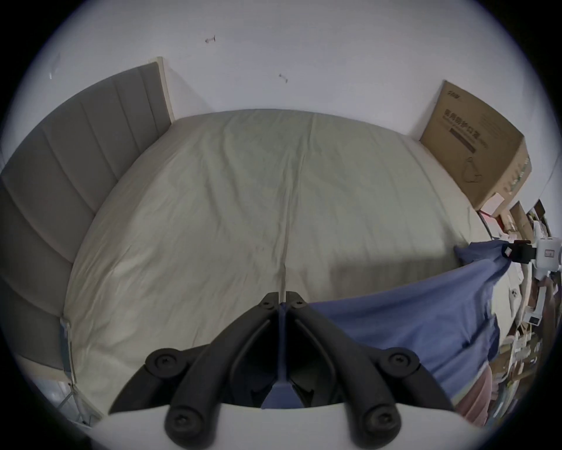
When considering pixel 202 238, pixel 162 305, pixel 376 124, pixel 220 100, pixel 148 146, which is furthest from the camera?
pixel 376 124

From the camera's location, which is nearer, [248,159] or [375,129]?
[248,159]

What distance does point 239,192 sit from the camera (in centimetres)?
33.0

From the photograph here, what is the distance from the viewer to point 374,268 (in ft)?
0.829

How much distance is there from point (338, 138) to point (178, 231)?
0.561 meters

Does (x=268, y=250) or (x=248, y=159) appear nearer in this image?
(x=268, y=250)

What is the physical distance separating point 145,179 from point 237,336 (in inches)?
19.78

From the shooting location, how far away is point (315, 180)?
1.202 ft

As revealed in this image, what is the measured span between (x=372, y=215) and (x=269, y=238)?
0.727 ft

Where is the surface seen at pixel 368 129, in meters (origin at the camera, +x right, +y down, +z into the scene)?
(0.415, -0.458, 0.636)

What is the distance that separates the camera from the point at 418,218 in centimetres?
32.7

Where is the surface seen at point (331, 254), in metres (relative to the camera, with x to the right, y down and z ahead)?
(0.083, 0.048, 0.264)

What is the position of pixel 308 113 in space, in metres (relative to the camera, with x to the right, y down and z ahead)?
(0.129, -0.524, 0.659)

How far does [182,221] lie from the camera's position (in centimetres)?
28.1

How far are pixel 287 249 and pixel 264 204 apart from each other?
0.101m

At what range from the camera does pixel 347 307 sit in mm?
144

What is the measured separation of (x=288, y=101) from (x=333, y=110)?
8.98 inches

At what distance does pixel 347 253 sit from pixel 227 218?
0.219 meters

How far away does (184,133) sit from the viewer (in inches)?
20.31

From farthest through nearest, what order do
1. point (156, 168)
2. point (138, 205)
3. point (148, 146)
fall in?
point (148, 146) → point (156, 168) → point (138, 205)

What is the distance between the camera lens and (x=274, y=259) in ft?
0.831

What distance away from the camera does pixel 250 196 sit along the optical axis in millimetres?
325

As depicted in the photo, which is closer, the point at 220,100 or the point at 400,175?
the point at 400,175
